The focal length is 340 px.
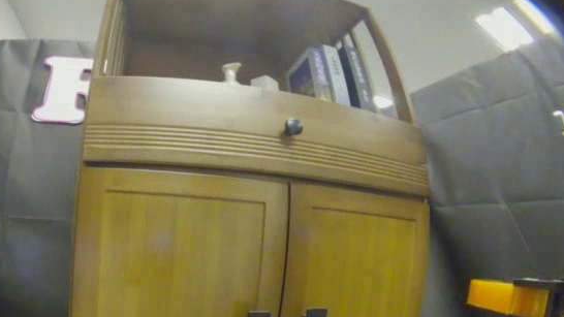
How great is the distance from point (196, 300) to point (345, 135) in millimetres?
404

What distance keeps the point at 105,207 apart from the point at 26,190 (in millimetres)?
619

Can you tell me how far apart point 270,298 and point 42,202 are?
773 mm

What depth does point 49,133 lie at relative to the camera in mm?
882

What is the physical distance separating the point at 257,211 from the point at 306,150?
5.63 inches

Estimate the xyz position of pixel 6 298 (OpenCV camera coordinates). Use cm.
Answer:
(-77.0, 43.4, 61.3)

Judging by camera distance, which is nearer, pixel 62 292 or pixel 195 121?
pixel 195 121

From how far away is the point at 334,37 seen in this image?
89.1 centimetres

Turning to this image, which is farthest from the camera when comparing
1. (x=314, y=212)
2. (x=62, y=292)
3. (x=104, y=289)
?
(x=62, y=292)

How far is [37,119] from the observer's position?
2.931ft

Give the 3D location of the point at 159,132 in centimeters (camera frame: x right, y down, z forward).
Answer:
(-17.8, -4.8, 47.4)

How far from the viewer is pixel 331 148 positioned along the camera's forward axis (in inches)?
22.52

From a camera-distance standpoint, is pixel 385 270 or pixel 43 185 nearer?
pixel 385 270

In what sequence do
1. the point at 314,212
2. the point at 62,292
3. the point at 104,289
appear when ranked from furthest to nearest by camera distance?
the point at 62,292 → the point at 314,212 → the point at 104,289

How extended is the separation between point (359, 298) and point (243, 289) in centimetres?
20.4

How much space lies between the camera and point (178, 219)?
0.446m

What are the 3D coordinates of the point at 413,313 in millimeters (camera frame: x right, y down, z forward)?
(281, 288, 539)

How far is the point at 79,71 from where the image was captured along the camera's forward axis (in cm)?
102.9

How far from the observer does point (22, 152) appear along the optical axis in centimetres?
81.0

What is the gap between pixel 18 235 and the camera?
703mm

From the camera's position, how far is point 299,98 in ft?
1.934

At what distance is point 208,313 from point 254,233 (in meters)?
0.150

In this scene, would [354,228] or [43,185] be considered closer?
[354,228]
